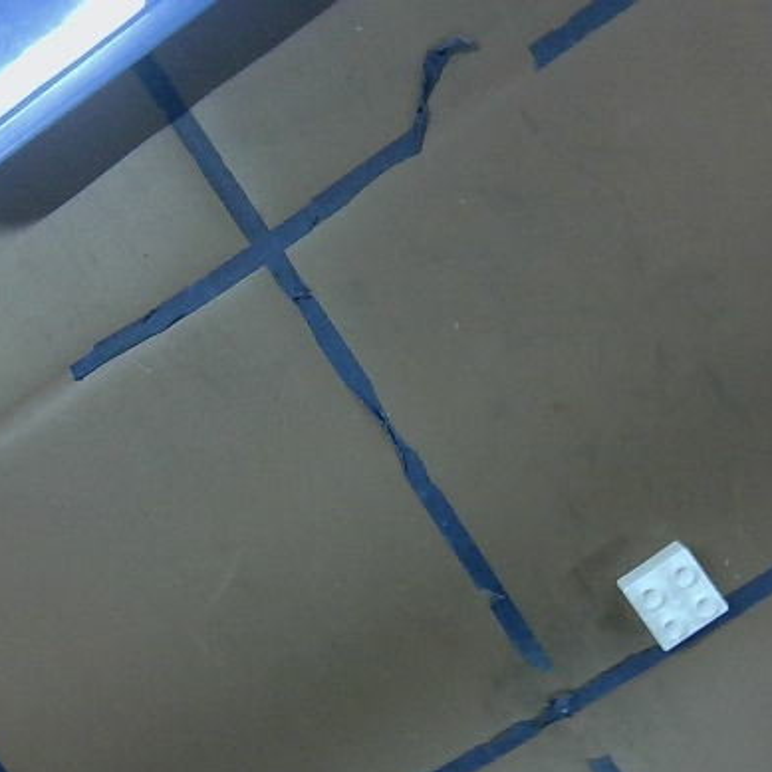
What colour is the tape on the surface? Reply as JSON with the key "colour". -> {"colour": "blue"}
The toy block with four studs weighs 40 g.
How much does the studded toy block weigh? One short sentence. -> The block weighs 40 g.
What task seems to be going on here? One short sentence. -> It looks like a tabletop manipulation setup, probably for picking up or placing the toy block.
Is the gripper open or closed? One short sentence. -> Can't tell from this photo, as no gripper fingers are clearly visible.
